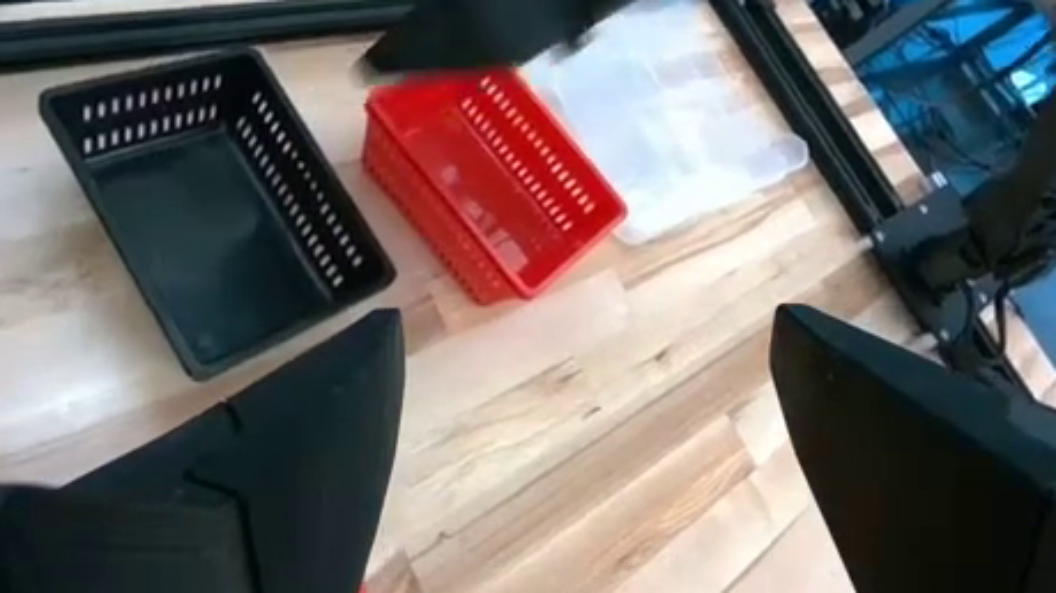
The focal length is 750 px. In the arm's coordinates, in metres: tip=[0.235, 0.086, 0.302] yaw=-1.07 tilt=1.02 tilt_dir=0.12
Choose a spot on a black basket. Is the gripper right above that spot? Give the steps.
Black basket: at (224, 205)
Going straight down, the gripper lands at: (181, 570)
Offset right in the image ≈ -0.021 m (measured parallel to the ground, though from here the point appears right of the landing spot)
Offset up in the image ≈ 0.189 m
Image right, in the arm's axes = (cos(yaw), sin(yaw)) = (cos(-1.07), sin(-1.07)) = (0.480, -0.877)
Image up, in the arm's axes = (-sin(yaw), cos(yaw)) = (0.877, 0.480)
Move = offset right × image right + offset up × image up = -0.021 × (0.480, -0.877) + 0.189 × (0.877, 0.480) = (0.156, 0.109) m
New position = tip + move = (0.235, 0.086) + (0.156, 0.109) = (0.391, 0.195) m
Distance to move = √(0.156² + 0.109²) = 0.190 m
Lined up (within 0.02 m)? 0.190 ≥ 0.02, so no
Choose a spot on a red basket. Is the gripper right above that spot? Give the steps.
Red basket: at (495, 185)
Going straight down, the gripper lands at: (181, 570)
Offset right in the image ≈ 0.150 m
Offset up in the image ≈ 0.258 m
Image right, in the arm's axes = (cos(yaw), sin(yaw)) = (cos(-1.07), sin(-1.07)) = (0.480, -0.877)
Image up, in the arm's axes = (-sin(yaw), cos(yaw)) = (0.877, 0.480)
Move = offset right × image right + offset up × image up = 0.150 × (0.480, -0.877) + 0.258 × (0.877, 0.480) = (0.298, -0.008) m
New position = tip + move = (0.235, 0.086) + (0.298, -0.008) = (0.533, 0.078) m
Distance to move = √(0.298² + (-0.008)²) = 0.298 m
Lined up (within 0.02 m)? 0.298 ≥ 0.02, so no
